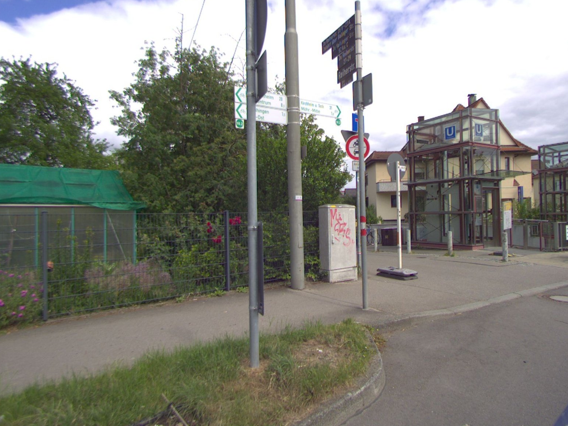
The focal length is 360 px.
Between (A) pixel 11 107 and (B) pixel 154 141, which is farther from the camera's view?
(A) pixel 11 107

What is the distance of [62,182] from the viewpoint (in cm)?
845

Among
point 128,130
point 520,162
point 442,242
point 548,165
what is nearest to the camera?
point 128,130

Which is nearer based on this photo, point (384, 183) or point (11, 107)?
point (11, 107)

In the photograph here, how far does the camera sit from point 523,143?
110 ft

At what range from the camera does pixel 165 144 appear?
444 inches

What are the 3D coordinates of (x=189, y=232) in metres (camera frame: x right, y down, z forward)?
(-1.77, 0.34, 6.92)

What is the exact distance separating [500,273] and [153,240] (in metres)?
7.34

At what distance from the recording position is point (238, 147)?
31.6 ft

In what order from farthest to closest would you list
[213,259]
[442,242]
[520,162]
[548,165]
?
[520,162], [548,165], [442,242], [213,259]

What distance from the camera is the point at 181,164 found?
350 inches

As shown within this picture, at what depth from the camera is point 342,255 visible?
23.8ft

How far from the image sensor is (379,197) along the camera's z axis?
3664cm

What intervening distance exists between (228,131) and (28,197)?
14.8 feet

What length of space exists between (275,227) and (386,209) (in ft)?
104

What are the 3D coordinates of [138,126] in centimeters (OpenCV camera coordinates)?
(-342, -195, 871)

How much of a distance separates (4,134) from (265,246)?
1695 centimetres

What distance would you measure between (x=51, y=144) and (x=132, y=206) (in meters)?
12.6

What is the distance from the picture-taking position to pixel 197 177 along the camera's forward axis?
8935mm

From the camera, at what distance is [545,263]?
934 cm

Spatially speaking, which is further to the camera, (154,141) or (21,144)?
(21,144)

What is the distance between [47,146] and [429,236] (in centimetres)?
1838

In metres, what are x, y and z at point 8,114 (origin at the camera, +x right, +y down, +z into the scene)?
(-13.26, -4.58, 18.15)
